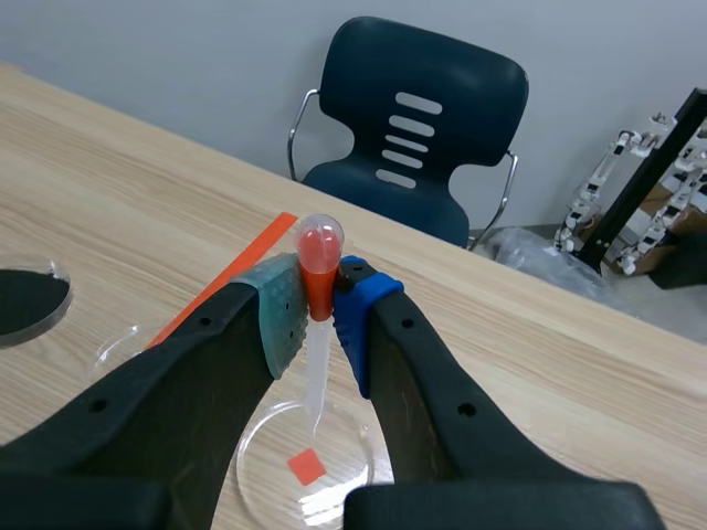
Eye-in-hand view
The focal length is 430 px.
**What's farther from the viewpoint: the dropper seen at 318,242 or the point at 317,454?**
the point at 317,454

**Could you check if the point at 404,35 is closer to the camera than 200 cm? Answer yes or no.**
yes

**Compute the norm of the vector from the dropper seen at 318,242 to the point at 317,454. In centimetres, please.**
24.1 cm

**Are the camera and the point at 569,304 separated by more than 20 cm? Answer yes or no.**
yes

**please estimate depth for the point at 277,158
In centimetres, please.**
124.2 cm

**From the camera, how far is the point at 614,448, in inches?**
14.1 in

